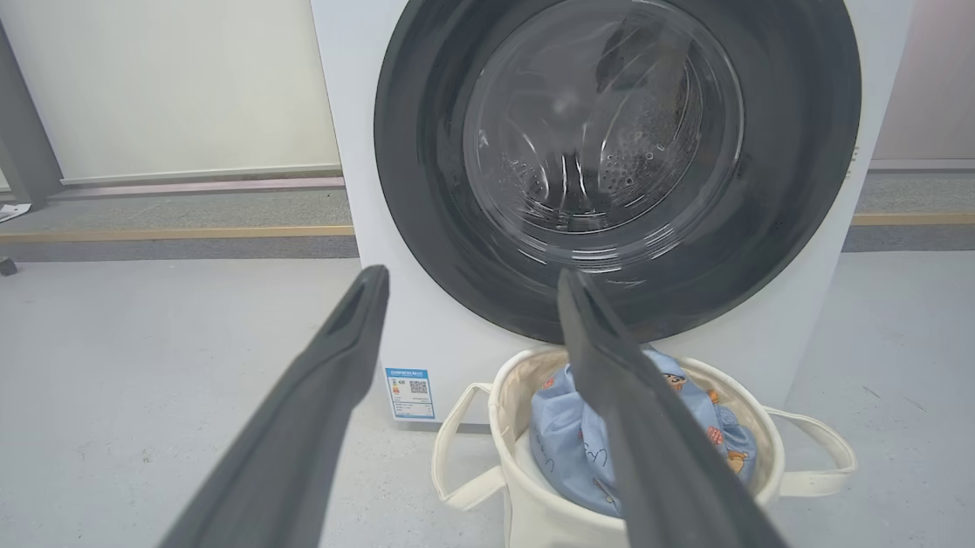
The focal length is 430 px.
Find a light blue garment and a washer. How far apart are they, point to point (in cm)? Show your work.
Light blue garment: pixel (569, 440), depth ≈ 48.1 cm
Washer: pixel (607, 86), depth ≈ 47.3 cm
Difference in the image plane ≈ 39.8 cm
Depth difference = 48.1 - 47.3 = 0.8 cm
Total distance = √(difference in the image plane² + depth difference²) = √(39.8² + 0.8²) = 39.8 cm
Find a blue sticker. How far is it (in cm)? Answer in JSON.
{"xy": [409, 387], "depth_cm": 64.9}
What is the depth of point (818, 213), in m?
0.436
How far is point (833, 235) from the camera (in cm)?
49.0
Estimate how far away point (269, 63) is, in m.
1.371
